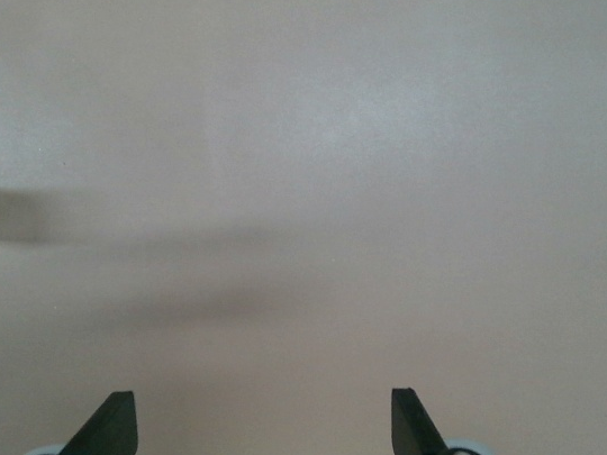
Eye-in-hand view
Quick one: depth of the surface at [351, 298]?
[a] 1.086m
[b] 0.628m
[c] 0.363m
[b]
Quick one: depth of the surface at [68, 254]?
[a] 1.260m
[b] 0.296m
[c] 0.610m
[c]
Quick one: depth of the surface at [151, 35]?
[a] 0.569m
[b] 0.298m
[a]
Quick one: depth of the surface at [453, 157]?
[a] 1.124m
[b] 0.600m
[b]
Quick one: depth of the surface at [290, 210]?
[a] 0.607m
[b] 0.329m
[a]
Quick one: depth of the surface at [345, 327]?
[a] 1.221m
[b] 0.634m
[b]
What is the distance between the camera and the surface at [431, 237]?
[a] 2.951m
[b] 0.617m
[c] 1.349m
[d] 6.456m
[b]
